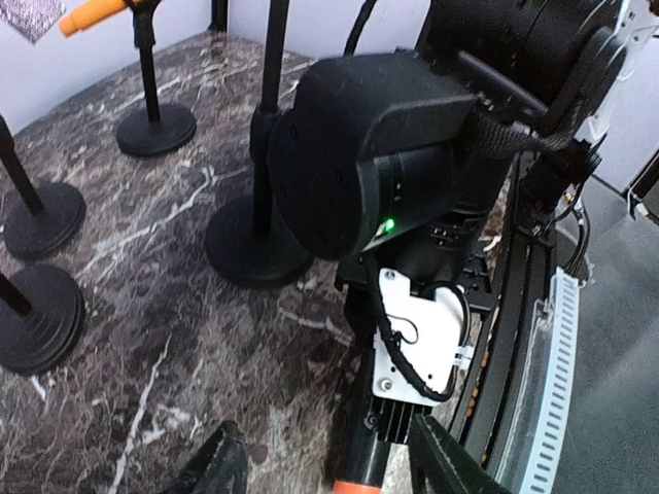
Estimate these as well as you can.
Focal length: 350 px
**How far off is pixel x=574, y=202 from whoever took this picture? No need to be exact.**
0.44 m

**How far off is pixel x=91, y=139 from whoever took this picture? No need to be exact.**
0.41 m

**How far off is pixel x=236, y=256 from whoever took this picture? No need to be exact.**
0.31 m

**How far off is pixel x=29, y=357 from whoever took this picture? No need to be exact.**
0.22 m

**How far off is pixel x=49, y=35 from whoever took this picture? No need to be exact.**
0.39 m

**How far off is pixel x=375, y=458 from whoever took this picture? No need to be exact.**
0.20 m

